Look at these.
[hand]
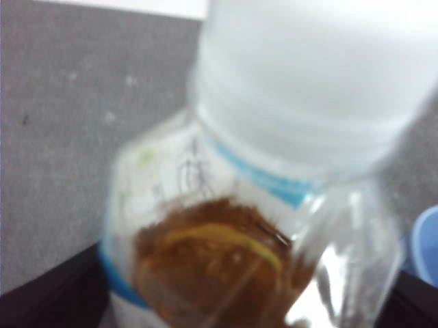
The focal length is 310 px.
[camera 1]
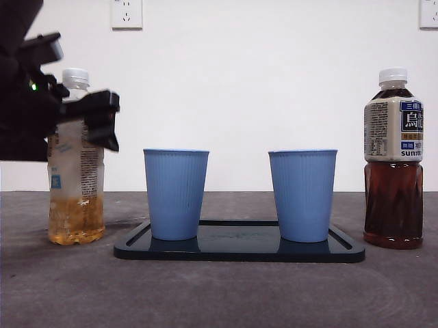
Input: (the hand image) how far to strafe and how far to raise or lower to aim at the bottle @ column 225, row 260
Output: Left: 0.000 metres / down: 0.043 metres
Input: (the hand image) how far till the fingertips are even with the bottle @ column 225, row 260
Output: 0.043 metres
